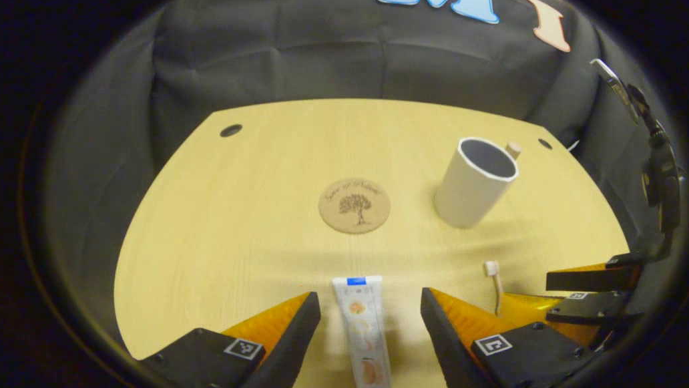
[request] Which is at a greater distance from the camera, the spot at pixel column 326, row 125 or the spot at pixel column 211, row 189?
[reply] the spot at pixel column 326, row 125
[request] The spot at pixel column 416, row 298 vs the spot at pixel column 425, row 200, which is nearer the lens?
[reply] the spot at pixel column 416, row 298
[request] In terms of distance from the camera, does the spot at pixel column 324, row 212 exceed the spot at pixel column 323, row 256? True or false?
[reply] true
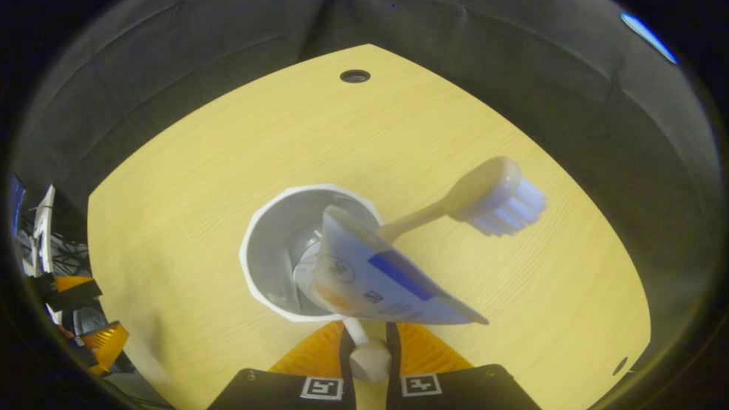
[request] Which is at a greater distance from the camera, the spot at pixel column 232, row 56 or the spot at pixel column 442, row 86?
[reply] the spot at pixel column 232, row 56
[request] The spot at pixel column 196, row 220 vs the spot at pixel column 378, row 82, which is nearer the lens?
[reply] the spot at pixel column 196, row 220
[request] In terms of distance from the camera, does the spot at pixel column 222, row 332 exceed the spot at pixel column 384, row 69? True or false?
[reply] false
